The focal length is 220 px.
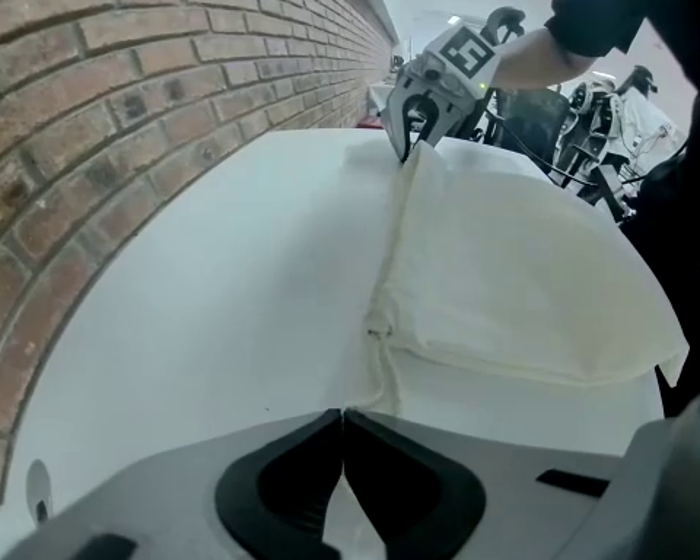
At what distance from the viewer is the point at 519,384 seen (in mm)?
108

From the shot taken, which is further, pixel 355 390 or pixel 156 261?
pixel 156 261

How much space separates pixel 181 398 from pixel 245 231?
0.164 meters

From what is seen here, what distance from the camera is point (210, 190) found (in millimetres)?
284

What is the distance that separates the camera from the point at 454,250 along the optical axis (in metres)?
0.176

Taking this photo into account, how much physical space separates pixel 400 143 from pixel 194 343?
0.324 m

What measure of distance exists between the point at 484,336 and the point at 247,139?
0.549m

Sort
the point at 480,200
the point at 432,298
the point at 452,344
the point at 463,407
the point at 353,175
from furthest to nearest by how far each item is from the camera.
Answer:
the point at 353,175 → the point at 480,200 → the point at 432,298 → the point at 452,344 → the point at 463,407

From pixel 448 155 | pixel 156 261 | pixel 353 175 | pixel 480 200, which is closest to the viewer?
pixel 156 261

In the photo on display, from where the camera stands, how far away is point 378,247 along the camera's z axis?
18.8cm

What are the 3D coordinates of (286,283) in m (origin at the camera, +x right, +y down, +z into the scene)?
(-0.049, 0.002, 0.165)

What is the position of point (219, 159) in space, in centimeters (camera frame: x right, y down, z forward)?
(-24.2, -23.4, 35.6)

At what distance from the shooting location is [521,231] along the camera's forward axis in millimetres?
194

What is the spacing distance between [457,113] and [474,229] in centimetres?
20.0

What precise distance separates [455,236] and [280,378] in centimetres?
17.9

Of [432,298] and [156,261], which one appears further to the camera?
[156,261]

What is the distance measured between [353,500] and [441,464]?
69 mm

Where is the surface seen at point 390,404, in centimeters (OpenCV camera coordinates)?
(2.2, 6.7, 10.7)

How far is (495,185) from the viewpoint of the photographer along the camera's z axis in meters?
0.253

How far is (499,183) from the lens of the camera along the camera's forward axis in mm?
260

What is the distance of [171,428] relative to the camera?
0.093 metres

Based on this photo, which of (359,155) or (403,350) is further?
(359,155)

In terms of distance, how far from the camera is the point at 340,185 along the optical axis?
0.261m
